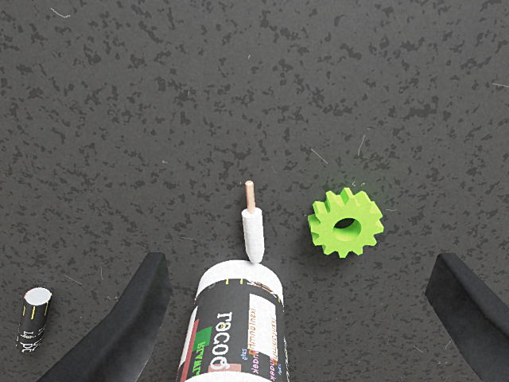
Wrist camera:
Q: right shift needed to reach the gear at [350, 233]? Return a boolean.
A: True
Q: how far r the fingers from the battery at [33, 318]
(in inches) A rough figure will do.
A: My estimate: 8 in.
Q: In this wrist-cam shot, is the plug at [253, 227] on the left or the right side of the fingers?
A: It's left for the plug at [253, 227].
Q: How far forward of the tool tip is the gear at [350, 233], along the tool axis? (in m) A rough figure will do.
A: The gear at [350, 233] is 0.07 m ahead.
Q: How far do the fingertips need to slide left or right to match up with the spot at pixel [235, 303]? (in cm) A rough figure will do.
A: It comes to 2 cm left.
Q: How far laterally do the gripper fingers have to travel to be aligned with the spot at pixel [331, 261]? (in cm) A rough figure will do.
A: Something like 3 cm right.
